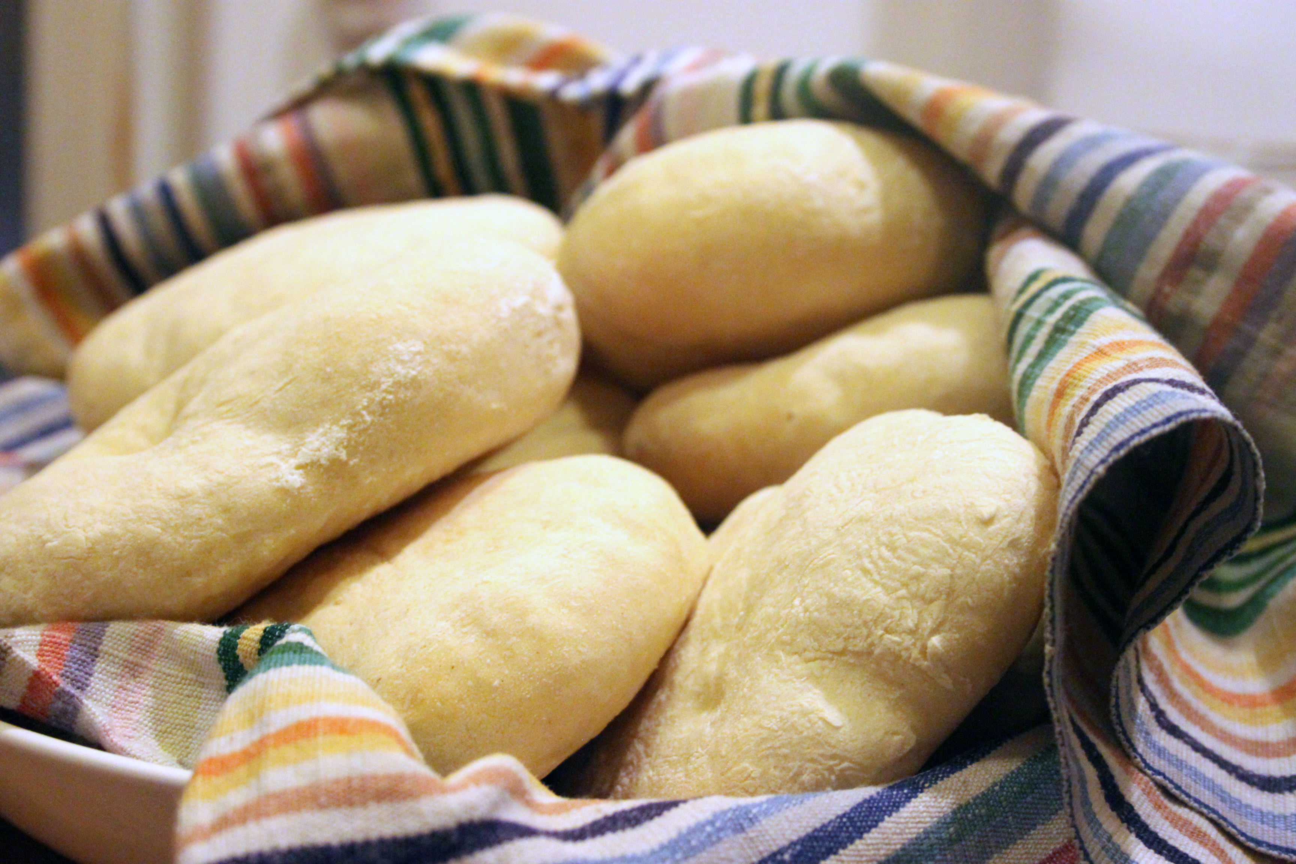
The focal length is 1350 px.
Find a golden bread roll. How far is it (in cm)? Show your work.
Position in the image: (278, 284)
Opposite edges: (68, 369), (522, 198)
Apparent span = sqrt((522 - 68)**2 + (369 - 198)**2) = 485 px
True span ~ 13.5 cm
Distance from the camera = focal length * true span / apparent span = 1350 * 13.5 / 485 = 37.6 cm
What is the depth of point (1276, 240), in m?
0.295
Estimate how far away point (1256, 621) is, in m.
0.297
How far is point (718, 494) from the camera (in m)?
0.355
